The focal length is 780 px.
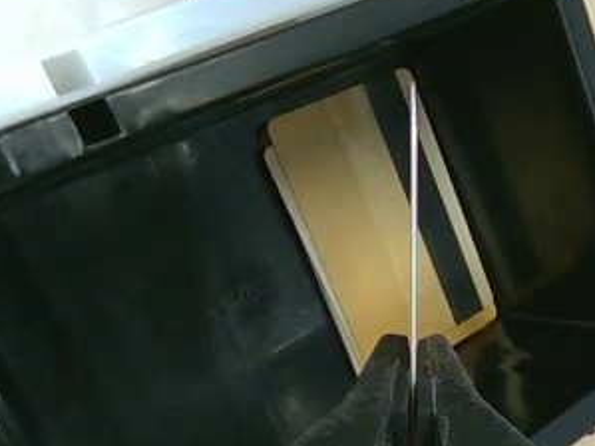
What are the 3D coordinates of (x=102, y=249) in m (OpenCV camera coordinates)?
(-0.051, 0.008, 0.220)

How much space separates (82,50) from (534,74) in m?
0.119

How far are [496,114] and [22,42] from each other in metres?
0.130

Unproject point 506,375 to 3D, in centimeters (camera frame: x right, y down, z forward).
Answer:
(6.1, 4.5, 22.2)

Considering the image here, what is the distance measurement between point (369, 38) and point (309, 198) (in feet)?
0.264

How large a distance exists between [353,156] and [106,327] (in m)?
0.088

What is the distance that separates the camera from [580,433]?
19.0 centimetres

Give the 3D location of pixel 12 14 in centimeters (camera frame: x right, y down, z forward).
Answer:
(-7.2, -5.3, 21.5)

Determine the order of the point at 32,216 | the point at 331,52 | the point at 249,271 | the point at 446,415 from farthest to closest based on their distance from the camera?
the point at 249,271, the point at 32,216, the point at 331,52, the point at 446,415

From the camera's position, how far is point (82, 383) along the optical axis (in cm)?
21.7

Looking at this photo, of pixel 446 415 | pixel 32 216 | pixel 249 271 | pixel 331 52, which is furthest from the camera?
pixel 249 271

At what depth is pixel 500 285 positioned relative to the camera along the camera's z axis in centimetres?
26.1

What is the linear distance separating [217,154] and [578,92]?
10.2cm

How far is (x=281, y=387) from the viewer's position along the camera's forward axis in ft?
0.779

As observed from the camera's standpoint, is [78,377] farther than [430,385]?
Yes

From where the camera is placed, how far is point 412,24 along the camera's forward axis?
0.172 metres

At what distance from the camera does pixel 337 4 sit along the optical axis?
0.544 feet

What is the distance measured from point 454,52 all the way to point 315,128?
0.156ft

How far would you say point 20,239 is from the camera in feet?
0.695

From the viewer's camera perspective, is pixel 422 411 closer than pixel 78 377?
Yes

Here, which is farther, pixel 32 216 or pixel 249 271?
pixel 249 271

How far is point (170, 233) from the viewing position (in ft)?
0.743

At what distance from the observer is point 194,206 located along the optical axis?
230 millimetres
